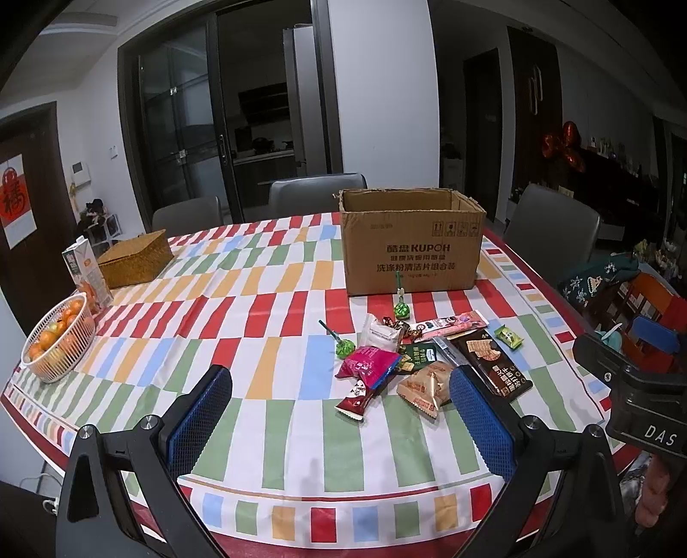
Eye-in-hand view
the surface at (135,208) distance from the surface at (281,396): 205.9 centimeters.
camera-nearest of the surface at (466,462) and the surface at (257,176): The surface at (466,462).
the surface at (135,208) camera distance: 149.6 centimeters.
the surface at (552,227) or the surface at (493,454) farther away: The surface at (552,227).
true distance the surface at (466,462) to the surface at (552,227): 85.3 centimeters.
camera depth of the surface at (480,147): 261.0 centimeters.
the surface at (493,454) to the surface at (257,176) straight line: 373.0 centimeters.
camera-to-surface at (281,396) distance: 29.7 centimeters.
